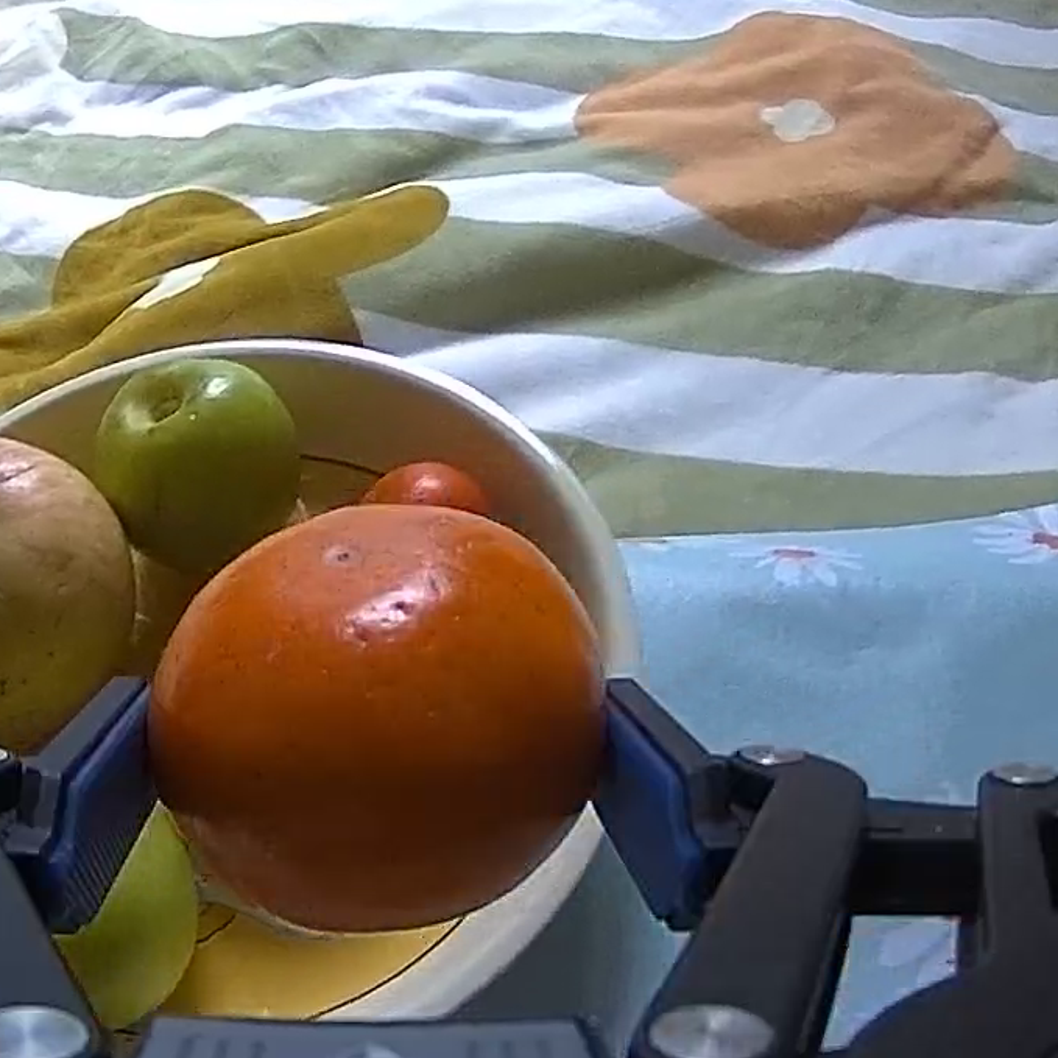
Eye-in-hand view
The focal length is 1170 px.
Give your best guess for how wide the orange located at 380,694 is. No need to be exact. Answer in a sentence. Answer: The orange located at 380,694 measures 0.05 meters across.
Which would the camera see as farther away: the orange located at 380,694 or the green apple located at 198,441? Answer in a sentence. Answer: Comparing the orange located at 380,694 with the green apple located at 198,441, the object at greater depth is the green apple.
